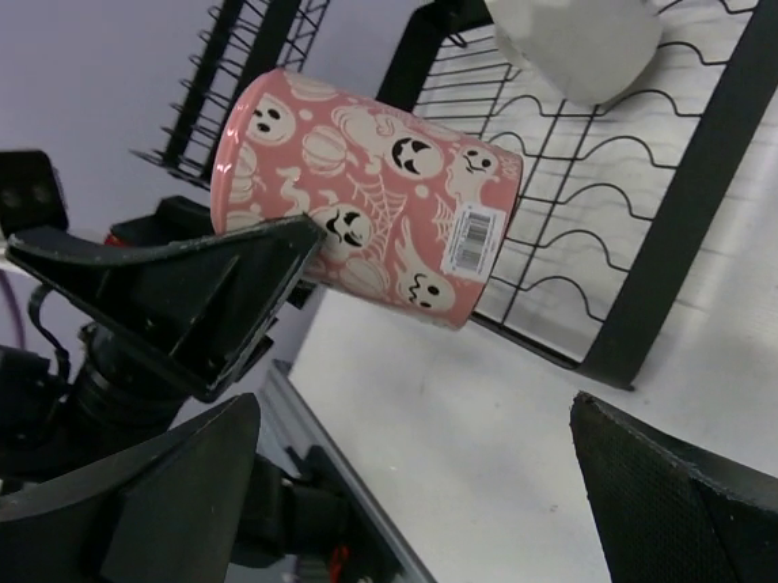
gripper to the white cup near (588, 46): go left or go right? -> right
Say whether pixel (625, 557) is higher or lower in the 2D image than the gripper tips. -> lower
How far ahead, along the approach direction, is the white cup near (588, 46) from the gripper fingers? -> 0.289 m
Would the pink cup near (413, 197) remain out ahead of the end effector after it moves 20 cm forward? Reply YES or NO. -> NO
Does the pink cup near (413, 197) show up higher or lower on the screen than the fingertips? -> higher
